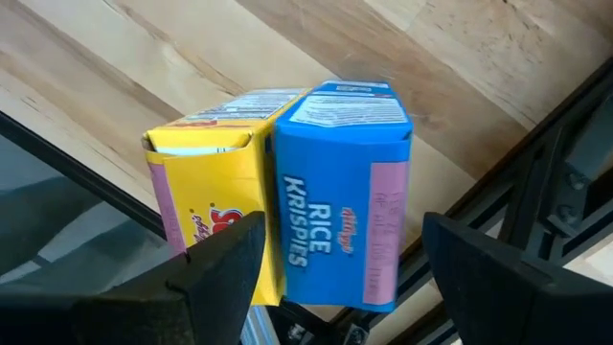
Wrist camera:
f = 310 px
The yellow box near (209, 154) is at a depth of 4 inches.
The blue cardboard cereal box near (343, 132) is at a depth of 4 inches.
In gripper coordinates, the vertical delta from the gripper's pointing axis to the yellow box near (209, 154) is 1 inch up.
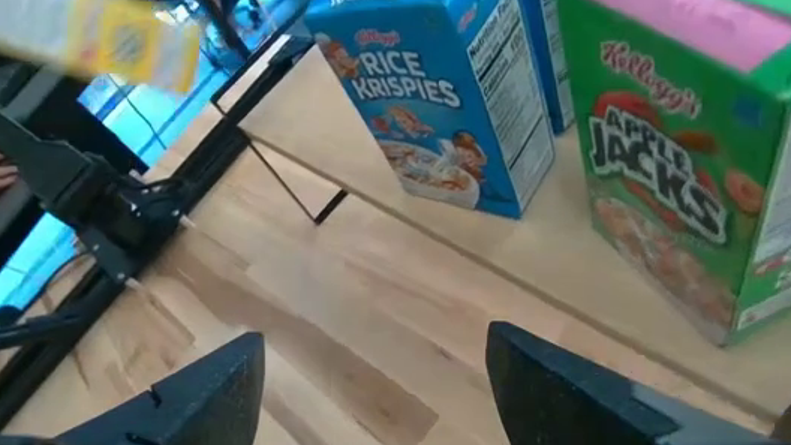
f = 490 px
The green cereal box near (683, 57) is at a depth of 4 inches.
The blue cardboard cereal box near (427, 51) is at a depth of 7 inches.
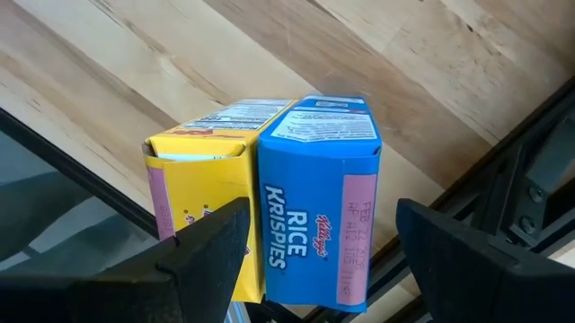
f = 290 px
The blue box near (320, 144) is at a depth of 4 inches.
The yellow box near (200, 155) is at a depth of 4 inches.
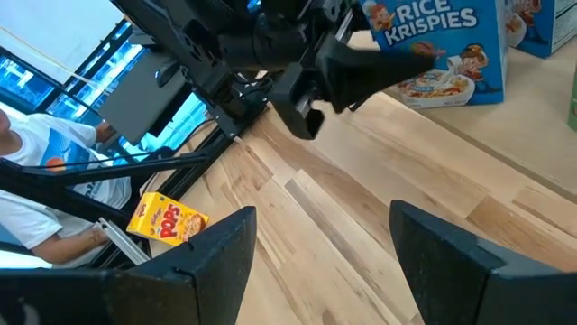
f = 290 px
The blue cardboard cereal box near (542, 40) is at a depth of 14 inches.
